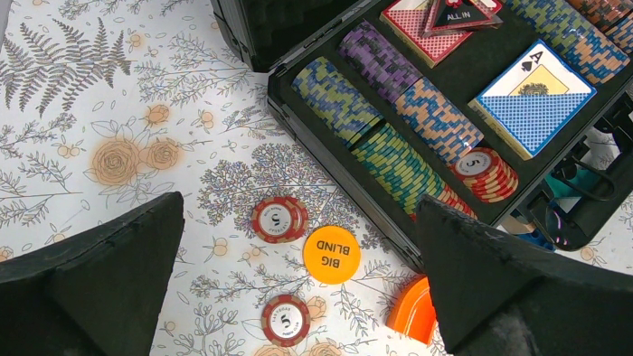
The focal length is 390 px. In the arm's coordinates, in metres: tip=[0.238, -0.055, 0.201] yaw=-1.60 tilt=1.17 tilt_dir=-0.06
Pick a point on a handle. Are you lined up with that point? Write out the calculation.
Handle: at (613, 189)
Where the gripper would land if lowered straight down: (282, 240)
Error right in the image ≈ 0.279 m
Error up in the image ≈ 0.040 m
Image right, in the arm's axes = (cos(yaw), sin(yaw)) = (cos(-1.60), sin(-1.60)) = (-0.029, -1.000)
Image up, in the arm's axes = (-sin(yaw), cos(yaw)) = (1.000, -0.029)
Move = error right × image right + error up × image up = 0.279 × (-0.029, -1.000) + 0.040 × (1.000, -0.029) = (0.032, -0.280) m
Target = tip + move = (0.238, -0.055) + (0.032, -0.280) = (0.270, -0.335) m
Length of the move = √(0.032² + (-0.280)²) = 0.282 m
Lined up (within 0.02 m)? 0.282 ≥ 0.02, so no
